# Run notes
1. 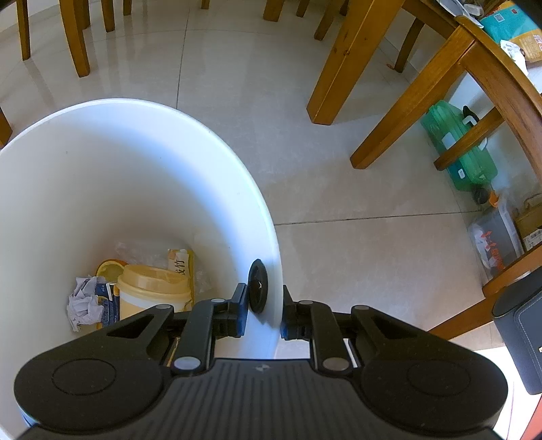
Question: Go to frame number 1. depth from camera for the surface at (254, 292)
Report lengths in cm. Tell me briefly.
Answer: It's 11.5 cm away.

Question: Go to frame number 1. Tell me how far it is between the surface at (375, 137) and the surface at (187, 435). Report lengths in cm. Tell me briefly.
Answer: Roughly 53.4 cm in a straight line.

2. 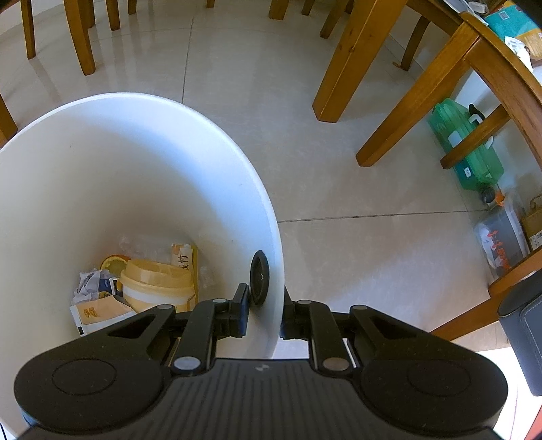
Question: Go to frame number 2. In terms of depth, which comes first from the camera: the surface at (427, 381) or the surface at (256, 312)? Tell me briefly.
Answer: The surface at (427, 381), by the look of it.

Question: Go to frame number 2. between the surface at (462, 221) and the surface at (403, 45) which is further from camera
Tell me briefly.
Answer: I think the surface at (403, 45).

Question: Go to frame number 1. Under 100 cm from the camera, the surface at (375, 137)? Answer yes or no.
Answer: yes

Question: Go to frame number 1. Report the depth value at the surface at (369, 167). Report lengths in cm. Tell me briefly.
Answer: Roughly 54.2 cm from the viewpoint.

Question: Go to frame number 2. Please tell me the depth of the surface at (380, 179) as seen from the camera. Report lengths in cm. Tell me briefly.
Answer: Looks like 52.0 cm.

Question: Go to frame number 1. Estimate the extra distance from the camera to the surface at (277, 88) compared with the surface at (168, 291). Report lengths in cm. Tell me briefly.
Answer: That's about 36.1 cm.

